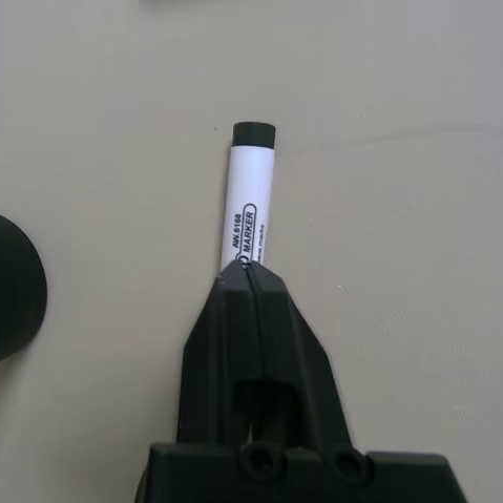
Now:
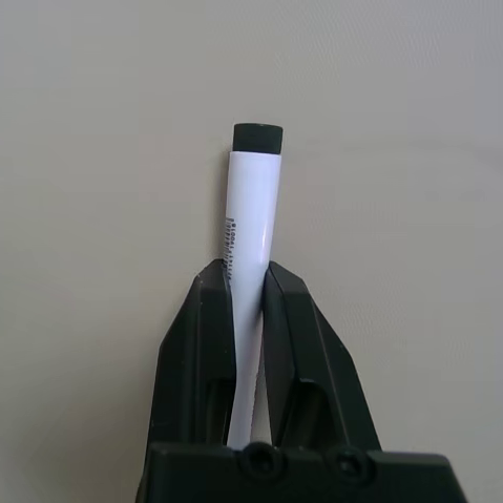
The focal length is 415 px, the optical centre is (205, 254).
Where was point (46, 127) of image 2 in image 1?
[110, 133]
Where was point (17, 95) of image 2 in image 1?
[86, 105]
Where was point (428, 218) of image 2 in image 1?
[464, 213]
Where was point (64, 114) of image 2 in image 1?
[126, 122]
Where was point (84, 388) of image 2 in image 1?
[135, 371]
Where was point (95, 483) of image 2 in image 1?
[141, 464]
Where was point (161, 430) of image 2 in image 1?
on the gripper
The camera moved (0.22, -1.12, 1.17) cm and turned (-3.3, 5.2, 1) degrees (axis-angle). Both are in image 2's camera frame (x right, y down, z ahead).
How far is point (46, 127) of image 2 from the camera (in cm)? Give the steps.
Same point in image 1: (110, 133)
Lens distortion: small
Without the rotation = (110, 133) rotated by (3.3, -5.2, -1) degrees = (65, 105)
Parallax in y = 105 - 127 = -22 px
Pixels from centre = 105 - 254 = -149 px
Depth = (focal length * move down - pixels from centre * move ahead) / parallax = (415 * (-1.12) - (-149) * 1.17) / (-22) = (-464.8 - (-174.33)) / (-22) = -290.47 / (-22) = 13.2 cm
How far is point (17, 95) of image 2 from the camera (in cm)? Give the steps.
Same point in image 1: (86, 105)
Lens distortion: small
Without the rotation = (86, 105) rotated by (3.3, -5.2, -1) degrees = (38, 75)
Parallax in x = 38 - 17 = 21 px
Pixels from centre = 38 - 205 = -167 px
Depth = (focal length * move right - pixels from centre * move ahead) / parallax = (415 * 0.22 - (-167) * 1.17) / 21 = (91.3 - (-195.39)) / 21 = 286.69 / 21 = 13.7 cm
